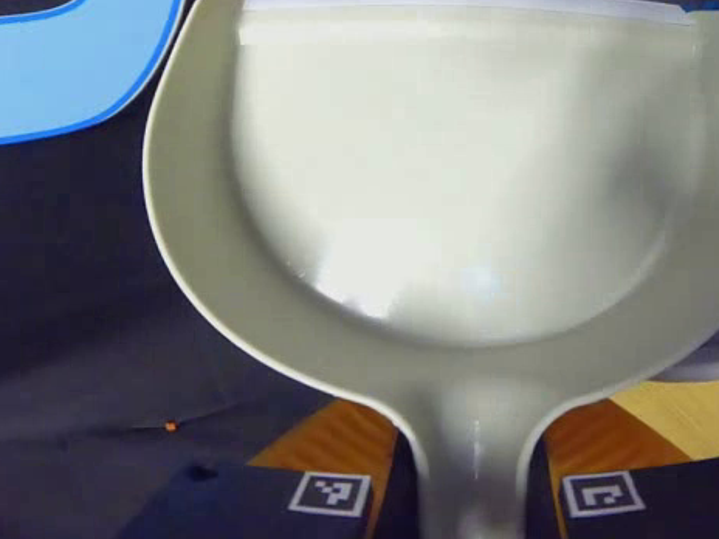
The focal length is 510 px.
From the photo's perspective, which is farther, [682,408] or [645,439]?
[682,408]

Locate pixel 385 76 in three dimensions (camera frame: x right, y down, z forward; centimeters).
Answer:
(0.6, -6.4, 13.7)

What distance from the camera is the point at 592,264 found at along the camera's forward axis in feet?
0.450

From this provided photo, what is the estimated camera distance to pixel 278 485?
3.26 inches

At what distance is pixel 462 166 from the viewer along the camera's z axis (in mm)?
138

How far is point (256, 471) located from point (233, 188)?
3.90 inches

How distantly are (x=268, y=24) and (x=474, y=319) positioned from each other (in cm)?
12.5

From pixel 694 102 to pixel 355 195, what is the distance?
0.369ft

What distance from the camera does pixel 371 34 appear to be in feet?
0.439

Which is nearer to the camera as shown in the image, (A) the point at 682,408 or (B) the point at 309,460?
(B) the point at 309,460

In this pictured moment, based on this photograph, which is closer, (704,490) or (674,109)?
(704,490)

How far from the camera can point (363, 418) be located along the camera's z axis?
117mm

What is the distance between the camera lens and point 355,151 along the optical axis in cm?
14.4

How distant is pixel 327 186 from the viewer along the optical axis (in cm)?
14.8

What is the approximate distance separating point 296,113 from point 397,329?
0.266ft

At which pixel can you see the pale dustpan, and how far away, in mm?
(467, 166), 138 mm

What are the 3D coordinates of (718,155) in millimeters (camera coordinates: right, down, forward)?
(107, -36, 117)

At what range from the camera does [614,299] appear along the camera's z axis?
13.7cm
